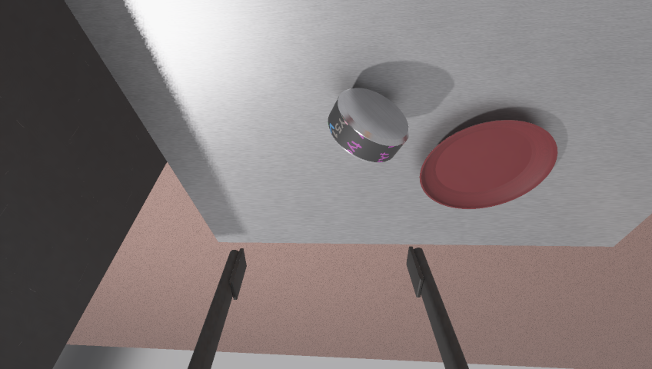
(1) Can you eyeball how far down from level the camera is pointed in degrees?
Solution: 41
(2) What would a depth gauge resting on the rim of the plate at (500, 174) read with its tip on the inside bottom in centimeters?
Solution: 1.4
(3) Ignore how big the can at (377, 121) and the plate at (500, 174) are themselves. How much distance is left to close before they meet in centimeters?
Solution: 6.1
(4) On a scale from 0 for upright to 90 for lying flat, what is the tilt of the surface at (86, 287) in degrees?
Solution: 0
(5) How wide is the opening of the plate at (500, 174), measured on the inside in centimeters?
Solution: 16.1
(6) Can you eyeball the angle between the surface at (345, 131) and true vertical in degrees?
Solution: 47
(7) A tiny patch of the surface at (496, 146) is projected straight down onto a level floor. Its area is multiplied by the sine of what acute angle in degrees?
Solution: 90
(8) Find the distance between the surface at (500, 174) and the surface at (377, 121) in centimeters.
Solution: 22.9
